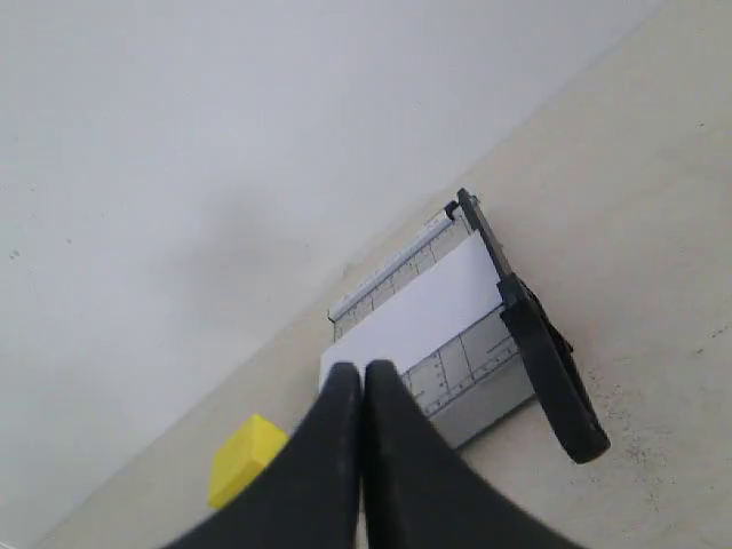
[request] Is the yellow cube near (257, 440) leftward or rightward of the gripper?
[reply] Left
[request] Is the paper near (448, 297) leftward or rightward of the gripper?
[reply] Right
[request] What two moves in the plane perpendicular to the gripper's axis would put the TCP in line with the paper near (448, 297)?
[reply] 7.2 cm to the right, 12.3 cm down
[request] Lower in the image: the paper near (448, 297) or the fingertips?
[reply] The fingertips
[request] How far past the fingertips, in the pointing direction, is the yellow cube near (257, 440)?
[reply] 31.5 cm
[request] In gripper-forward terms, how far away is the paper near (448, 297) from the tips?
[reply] 31.1 cm
